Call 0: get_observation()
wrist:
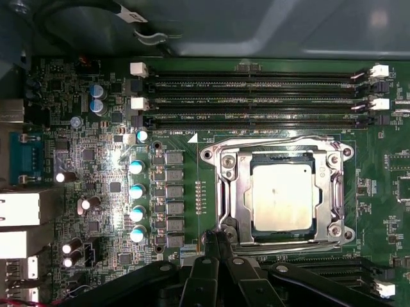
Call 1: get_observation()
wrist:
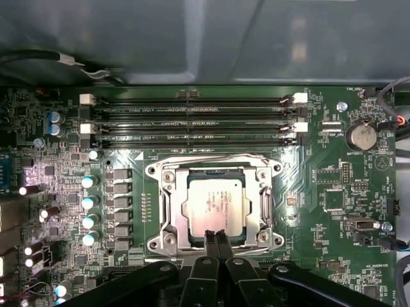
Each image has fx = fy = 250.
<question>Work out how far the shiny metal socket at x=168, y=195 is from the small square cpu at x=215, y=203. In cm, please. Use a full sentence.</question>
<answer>The distance separating the shiny metal socket at x=168, y=195 and the small square cpu at x=215, y=203 is roughly 3.5 centimeters.</answer>
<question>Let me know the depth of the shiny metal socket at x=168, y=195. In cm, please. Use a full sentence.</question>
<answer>The shiny metal socket at x=168, y=195 has a depth from the camera of 18.7 centimeters.</answer>
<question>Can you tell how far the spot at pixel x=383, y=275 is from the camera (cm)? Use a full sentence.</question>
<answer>Seen from the camera, the spot at pixel x=383, y=275 lies at a depth of 20.0 centimeters.</answer>
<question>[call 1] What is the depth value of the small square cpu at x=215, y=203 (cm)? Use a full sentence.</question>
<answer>The distance from the camera to the small square cpu at x=215, y=203 is 18.6 centimeters.</answer>
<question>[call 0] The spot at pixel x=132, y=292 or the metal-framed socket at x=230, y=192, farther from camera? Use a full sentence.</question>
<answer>Between the spot at pixel x=132, y=292 and the metal-framed socket at x=230, y=192, the more distant from the lens is the metal-framed socket at x=230, y=192.</answer>
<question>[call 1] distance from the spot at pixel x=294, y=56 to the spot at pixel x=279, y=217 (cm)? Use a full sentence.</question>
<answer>The spot at pixel x=294, y=56 and the spot at pixel x=279, y=217 sit about 11.7 centimeters from each other.</answer>
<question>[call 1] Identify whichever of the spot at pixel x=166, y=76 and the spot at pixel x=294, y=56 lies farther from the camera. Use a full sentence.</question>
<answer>Of the spot at pixel x=166, y=76 and the spot at pixel x=294, y=56, the one sitting further away is the spot at pixel x=166, y=76.</answer>
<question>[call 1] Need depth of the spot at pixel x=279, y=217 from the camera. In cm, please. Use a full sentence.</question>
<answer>Seen from the camera, the spot at pixel x=279, y=217 lies at a depth of 19.6 centimeters.</answer>
